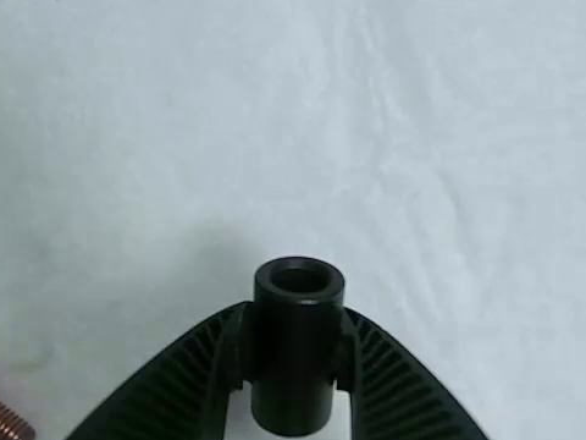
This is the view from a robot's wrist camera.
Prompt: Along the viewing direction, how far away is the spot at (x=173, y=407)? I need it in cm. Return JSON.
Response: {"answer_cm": 9.6}

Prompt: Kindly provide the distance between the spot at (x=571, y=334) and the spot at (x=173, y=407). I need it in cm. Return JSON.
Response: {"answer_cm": 10.5}

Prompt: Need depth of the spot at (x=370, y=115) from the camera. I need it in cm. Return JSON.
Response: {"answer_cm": 15.3}

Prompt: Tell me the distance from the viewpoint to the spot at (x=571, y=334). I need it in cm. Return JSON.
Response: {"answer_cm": 14.2}

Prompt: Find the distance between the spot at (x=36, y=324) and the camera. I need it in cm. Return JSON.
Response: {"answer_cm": 15.7}

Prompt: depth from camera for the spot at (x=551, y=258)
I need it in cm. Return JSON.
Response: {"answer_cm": 14.4}

